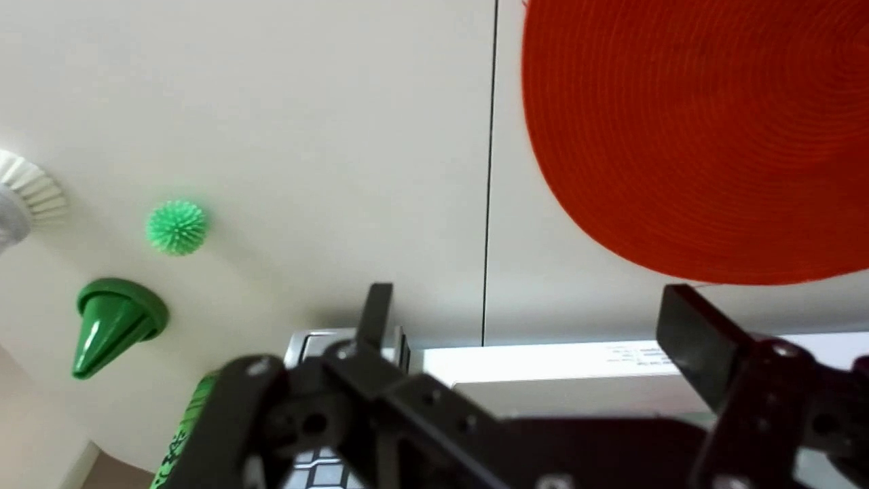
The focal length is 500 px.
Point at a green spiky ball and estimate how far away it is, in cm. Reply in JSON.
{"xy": [177, 227], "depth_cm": 34.1}
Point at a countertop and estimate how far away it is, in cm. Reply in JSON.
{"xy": [339, 122], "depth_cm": 31.4}
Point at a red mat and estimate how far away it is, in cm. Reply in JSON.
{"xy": [713, 136], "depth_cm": 30.6}
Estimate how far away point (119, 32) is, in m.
0.285
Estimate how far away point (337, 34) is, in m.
0.280
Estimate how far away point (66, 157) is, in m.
0.339
